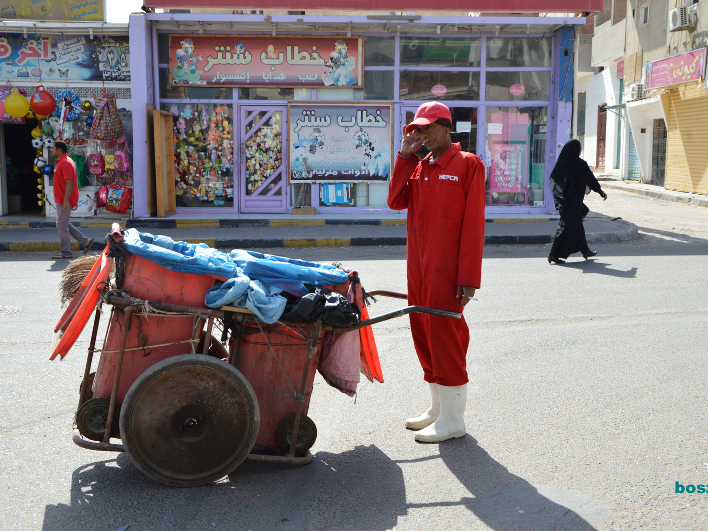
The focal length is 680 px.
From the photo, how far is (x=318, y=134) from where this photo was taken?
15.2 meters

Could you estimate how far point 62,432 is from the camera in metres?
3.99

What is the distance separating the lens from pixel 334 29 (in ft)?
48.5

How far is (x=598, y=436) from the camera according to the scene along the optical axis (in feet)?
12.8

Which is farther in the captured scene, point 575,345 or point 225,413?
point 575,345

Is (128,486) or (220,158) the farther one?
(220,158)

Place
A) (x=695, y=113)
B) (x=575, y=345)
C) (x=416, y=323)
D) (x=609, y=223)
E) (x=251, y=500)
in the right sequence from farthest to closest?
(x=695, y=113)
(x=609, y=223)
(x=575, y=345)
(x=416, y=323)
(x=251, y=500)

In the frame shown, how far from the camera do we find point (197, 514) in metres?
3.07

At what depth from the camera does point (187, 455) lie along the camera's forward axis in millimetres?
3246

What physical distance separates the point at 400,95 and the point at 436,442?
12.3m

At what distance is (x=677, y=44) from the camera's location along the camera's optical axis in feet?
74.8

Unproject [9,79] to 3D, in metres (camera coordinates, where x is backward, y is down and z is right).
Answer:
(-14.51, -3.95, -7.32)

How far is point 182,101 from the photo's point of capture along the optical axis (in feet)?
49.1

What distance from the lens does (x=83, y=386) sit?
3.52m

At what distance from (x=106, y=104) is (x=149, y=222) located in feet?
9.00

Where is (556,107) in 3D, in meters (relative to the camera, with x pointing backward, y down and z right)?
(-15.09, -3.53, 4.51)

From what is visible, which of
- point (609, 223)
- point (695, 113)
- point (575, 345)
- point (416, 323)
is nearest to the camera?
point (416, 323)

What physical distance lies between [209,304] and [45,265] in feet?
26.0

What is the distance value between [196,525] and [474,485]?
1355 mm

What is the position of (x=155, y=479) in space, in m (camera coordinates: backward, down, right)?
(-3.21, 1.01, -0.93)

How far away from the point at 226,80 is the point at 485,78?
5750 mm

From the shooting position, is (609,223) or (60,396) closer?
(60,396)

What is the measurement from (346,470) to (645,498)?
1.47 m
